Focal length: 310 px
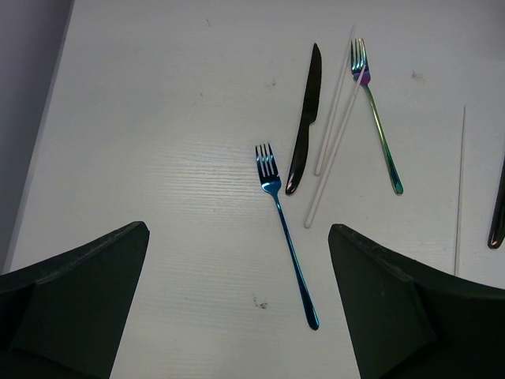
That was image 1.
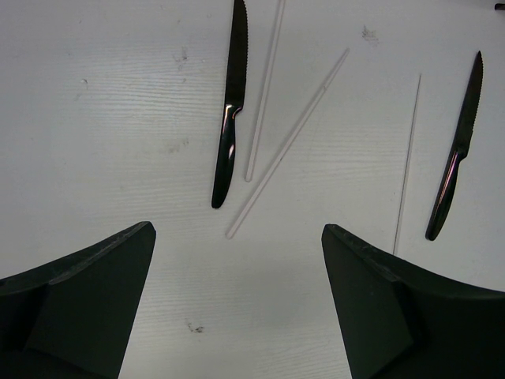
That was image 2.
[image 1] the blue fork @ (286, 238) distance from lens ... 14 in
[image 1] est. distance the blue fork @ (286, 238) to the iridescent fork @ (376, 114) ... 8 in
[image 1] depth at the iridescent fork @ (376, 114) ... 15 in
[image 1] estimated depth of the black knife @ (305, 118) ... 15 in
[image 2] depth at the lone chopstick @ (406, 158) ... 13 in
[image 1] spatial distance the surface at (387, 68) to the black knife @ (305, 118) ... 5 in
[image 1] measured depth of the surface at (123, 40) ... 16 in
